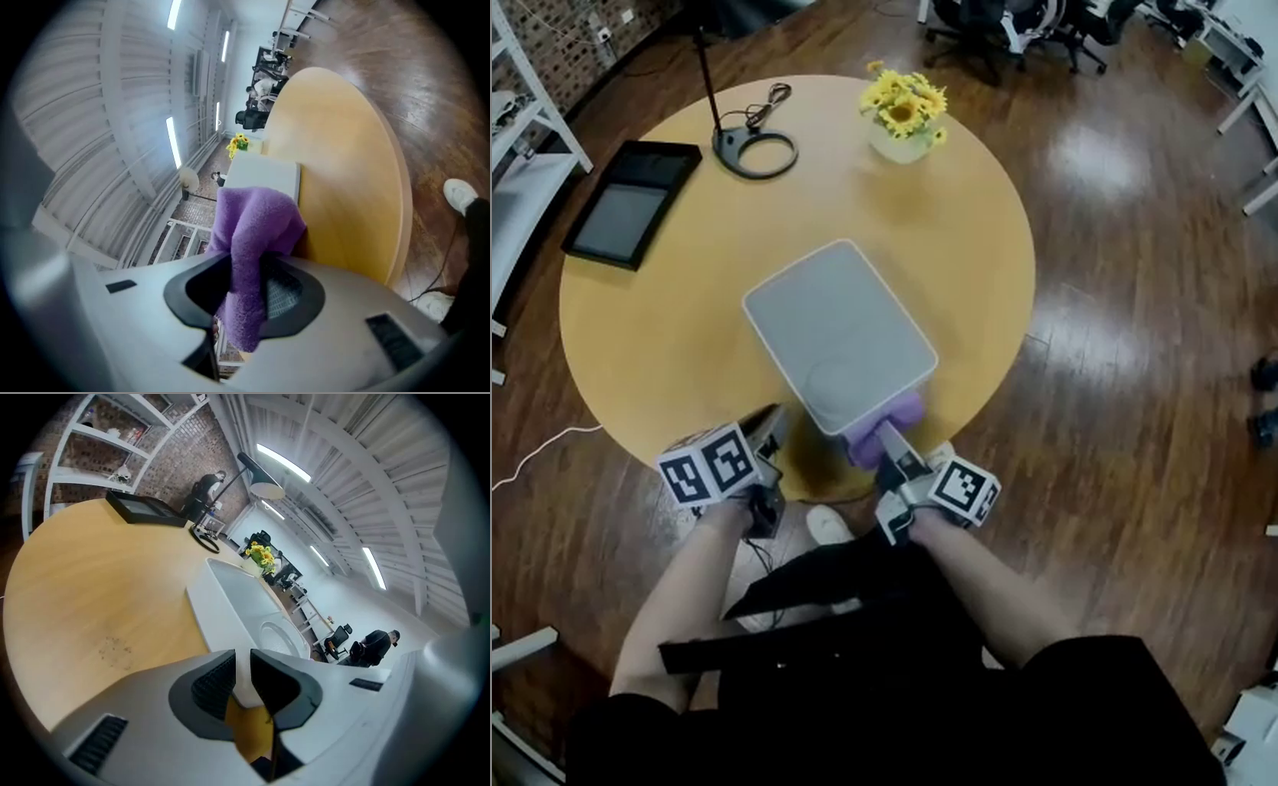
In this image, which is closer: the purple fleece cloth at pixel (257, 229) or the point at (209, 238)?
the purple fleece cloth at pixel (257, 229)
In this image, which is closer: the point at (197, 207) or the point at (238, 138)?
the point at (238, 138)
In this image, which is closer: the point at (224, 126) or the point at (307, 101)?
the point at (307, 101)
In this image, which is closer: the point at (176, 98) or the point at (331, 161)?
the point at (331, 161)
Tell me how far it is between the purple fleece cloth at pixel (257, 229) and the point at (176, 98). Give it in meters.
3.47 m
